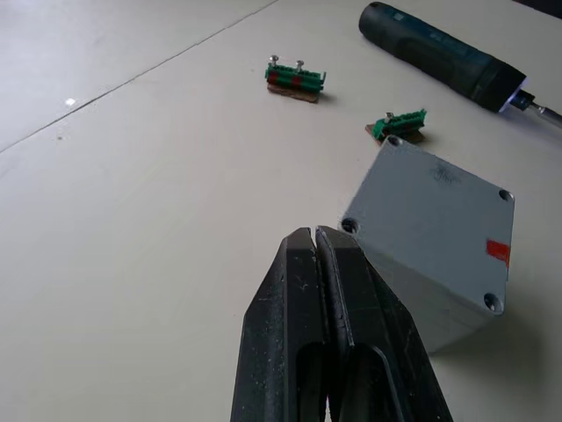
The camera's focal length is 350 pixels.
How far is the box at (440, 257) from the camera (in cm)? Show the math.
True size ≈ 6.9 cm
Endpoints: (346, 211), (505, 289)
Apparent size = √((505 − 346)² + (289 − 211)²) = 177 px
Depth = focal length × true size / apparent size = 350 × 6.9 / 177 = 13.6 cm
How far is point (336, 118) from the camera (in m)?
0.282
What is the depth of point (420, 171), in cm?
17.0
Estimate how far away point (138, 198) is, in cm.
20.4
